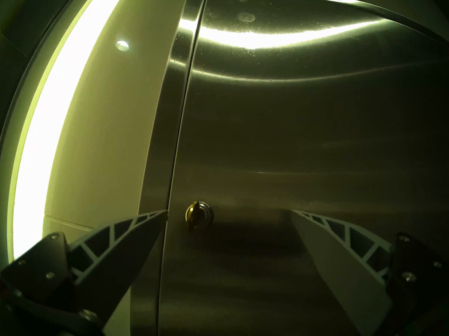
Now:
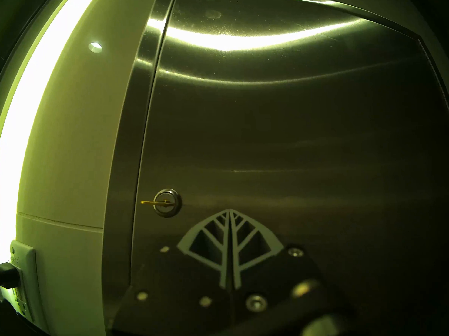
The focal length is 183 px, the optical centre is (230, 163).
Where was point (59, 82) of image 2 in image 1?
[91, 81]
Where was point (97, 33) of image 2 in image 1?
[126, 34]
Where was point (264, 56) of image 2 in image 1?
[297, 56]
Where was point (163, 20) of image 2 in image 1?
[195, 21]
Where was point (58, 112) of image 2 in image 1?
[91, 110]
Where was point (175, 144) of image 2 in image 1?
[209, 144]
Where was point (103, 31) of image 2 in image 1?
[133, 32]
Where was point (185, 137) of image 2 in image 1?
[219, 138]
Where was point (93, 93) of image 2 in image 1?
[126, 93]
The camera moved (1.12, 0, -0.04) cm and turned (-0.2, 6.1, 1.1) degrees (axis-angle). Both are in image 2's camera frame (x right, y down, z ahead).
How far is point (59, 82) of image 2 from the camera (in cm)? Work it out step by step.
Match in image 1: (91, 81)
Lens distortion: too large to triangulate
Estimated depth ≈ 17.1 cm
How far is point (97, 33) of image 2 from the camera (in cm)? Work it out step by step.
Match in image 1: (126, 34)
Lens distortion: too large to triangulate
Estimated depth ≈ 18.8 cm
